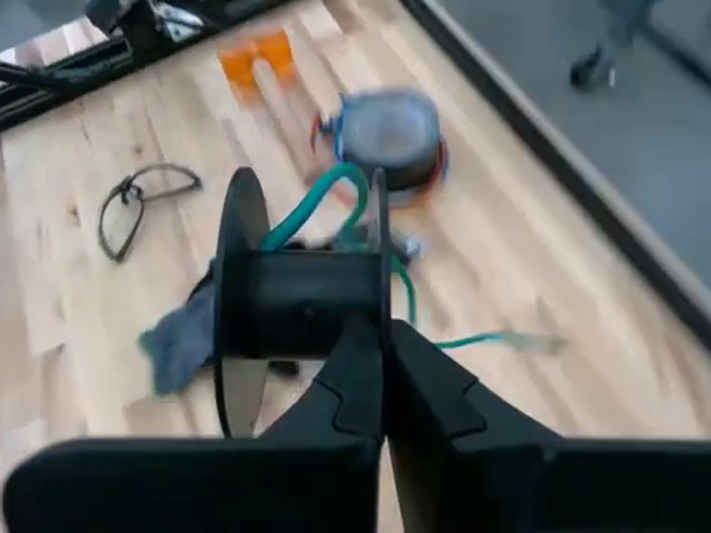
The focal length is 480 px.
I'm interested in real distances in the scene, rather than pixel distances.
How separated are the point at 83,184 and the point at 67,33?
0.326 m

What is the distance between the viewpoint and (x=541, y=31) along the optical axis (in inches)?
68.31

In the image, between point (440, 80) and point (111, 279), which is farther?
point (440, 80)

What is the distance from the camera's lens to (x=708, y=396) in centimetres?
44.0

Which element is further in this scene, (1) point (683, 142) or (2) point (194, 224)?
(1) point (683, 142)

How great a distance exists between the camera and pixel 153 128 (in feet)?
2.176

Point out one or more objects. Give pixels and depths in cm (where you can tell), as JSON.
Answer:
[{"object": "small black spool", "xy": [305, 296], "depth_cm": 10.8}, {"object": "table", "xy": [522, 285], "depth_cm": 50.4}, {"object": "thin teal cord", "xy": [307, 206]}]

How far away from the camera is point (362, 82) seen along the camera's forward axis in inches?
25.78

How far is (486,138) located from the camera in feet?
1.932

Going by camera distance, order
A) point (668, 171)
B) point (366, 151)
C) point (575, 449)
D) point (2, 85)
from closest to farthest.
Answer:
point (575, 449) → point (366, 151) → point (2, 85) → point (668, 171)

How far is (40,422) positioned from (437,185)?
0.509 m

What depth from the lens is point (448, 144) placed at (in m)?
0.592

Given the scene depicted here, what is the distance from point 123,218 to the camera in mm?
600

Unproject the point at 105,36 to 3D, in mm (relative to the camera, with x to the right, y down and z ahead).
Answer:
(-404, -373, 747)

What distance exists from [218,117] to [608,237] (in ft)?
1.676

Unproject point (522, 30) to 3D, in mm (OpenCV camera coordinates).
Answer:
(605, -859, 1751)

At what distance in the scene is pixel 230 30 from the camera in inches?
28.85

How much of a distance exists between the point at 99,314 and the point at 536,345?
48.1cm
